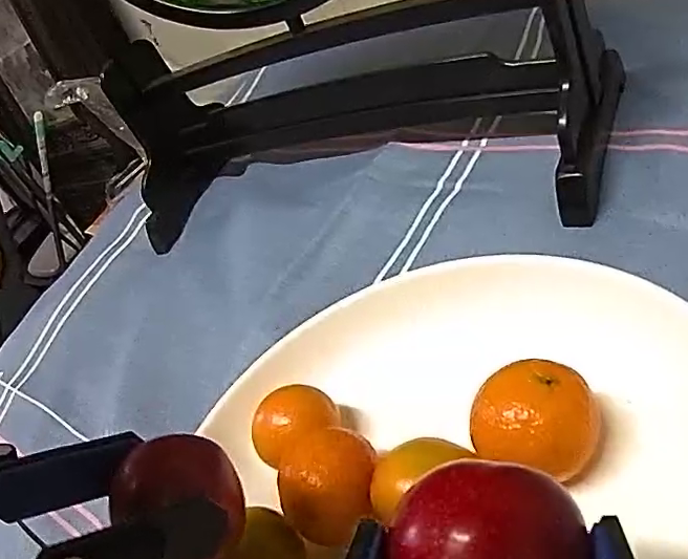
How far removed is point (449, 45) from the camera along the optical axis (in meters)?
0.52

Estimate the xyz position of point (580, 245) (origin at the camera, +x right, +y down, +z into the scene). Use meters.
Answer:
(0.117, -0.019, 0.308)

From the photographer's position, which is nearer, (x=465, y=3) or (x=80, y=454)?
(x=80, y=454)

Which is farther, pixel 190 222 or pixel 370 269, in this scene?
pixel 190 222

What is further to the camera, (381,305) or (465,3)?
(465,3)

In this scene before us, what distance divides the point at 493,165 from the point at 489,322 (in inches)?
5.86

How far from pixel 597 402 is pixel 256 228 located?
0.29 m

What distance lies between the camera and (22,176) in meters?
1.82

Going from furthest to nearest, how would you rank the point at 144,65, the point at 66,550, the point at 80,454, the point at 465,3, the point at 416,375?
the point at 144,65 → the point at 465,3 → the point at 416,375 → the point at 80,454 → the point at 66,550

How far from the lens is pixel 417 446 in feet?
0.72

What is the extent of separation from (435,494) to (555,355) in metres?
0.16

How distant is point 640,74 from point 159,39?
141.0 centimetres

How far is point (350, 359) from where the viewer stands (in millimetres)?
296

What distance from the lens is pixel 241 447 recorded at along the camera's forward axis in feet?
0.95

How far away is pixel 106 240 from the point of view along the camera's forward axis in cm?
57.1

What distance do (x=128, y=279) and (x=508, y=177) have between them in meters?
0.31

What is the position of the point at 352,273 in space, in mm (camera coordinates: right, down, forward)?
(5, -4, 370)

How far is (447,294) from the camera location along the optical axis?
285 mm

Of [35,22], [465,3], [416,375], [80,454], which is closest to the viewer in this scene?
[80,454]

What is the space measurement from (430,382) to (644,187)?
0.506 feet

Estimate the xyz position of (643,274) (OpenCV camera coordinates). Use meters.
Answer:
(0.136, -0.005, 0.273)

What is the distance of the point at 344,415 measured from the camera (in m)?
0.28

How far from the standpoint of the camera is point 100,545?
0.442 ft
